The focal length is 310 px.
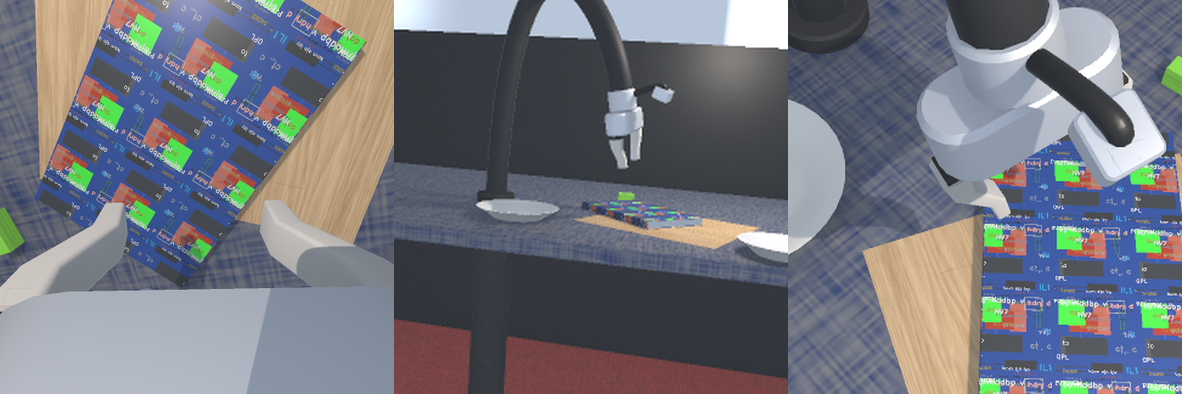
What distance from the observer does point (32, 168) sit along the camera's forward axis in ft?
0.949

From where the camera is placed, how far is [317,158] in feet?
0.828

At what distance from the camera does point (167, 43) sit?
221 mm

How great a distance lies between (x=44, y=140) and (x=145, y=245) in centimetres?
13.3

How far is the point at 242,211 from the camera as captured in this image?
276 mm

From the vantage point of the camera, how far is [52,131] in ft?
0.897

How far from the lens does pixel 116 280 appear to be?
0.321 m

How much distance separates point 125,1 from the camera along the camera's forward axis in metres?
0.215

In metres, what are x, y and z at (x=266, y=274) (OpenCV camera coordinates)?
(0.063, 0.072, 0.295)

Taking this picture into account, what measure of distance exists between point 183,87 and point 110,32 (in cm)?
6.6

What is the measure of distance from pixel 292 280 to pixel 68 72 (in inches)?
10.56

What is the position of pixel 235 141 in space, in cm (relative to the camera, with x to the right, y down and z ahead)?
(2.8, -4.2, 23.9)

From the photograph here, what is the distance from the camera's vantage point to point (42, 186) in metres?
0.275

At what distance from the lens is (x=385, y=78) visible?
22.8cm

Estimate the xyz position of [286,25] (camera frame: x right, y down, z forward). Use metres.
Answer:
(0.058, -0.112, 0.208)
